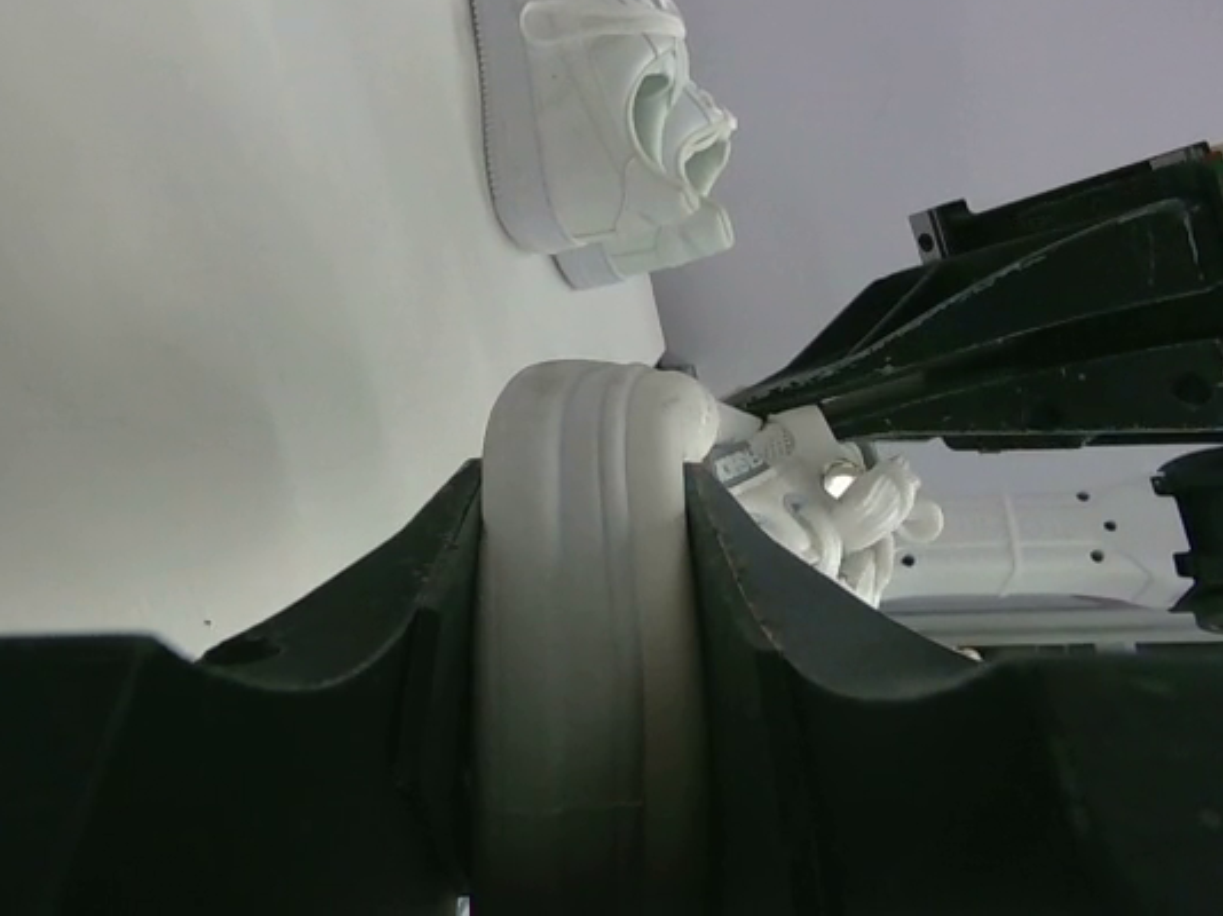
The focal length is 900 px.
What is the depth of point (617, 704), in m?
0.110
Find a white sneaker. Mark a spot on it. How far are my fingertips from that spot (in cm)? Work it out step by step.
Where the fingertips would meet: pixel (587, 483), depth: about 14.9 cm
White sneaker: pixel (582, 40), depth: about 50.8 cm
Ahead = object depth - fingertip depth = 50.8 - 14.9 = 35.9 cm
Right of the fingertips: about 0.0 cm
Down from the fingertips: about -20.6 cm
Distance = sqrt(ahead^2 + right^2 + down^2) = sqrt(35.9^2 + 0.0^2 + (-20.6)^2) = 41.4 cm
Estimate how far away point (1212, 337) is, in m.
0.199
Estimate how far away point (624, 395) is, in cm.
13.8
